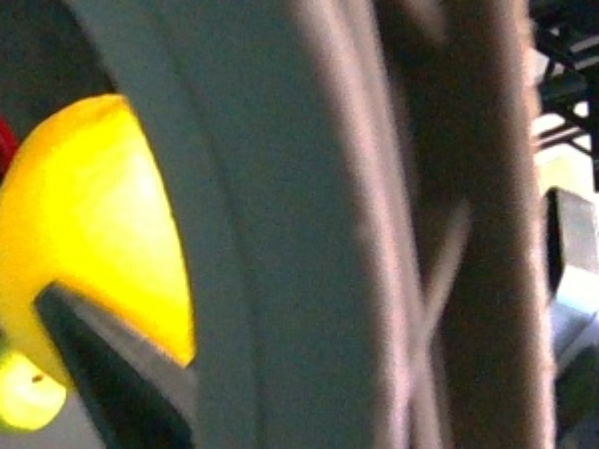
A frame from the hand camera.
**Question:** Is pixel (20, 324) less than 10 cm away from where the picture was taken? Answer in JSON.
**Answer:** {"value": false}

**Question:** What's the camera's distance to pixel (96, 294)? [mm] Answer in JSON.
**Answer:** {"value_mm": 158}

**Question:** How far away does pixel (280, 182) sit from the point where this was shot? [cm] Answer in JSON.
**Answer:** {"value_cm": 4.8}

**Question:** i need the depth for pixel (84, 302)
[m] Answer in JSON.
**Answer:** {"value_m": 0.157}

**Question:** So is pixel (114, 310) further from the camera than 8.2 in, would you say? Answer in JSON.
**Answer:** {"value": false}

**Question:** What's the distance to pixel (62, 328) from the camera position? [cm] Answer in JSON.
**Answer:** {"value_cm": 15.7}

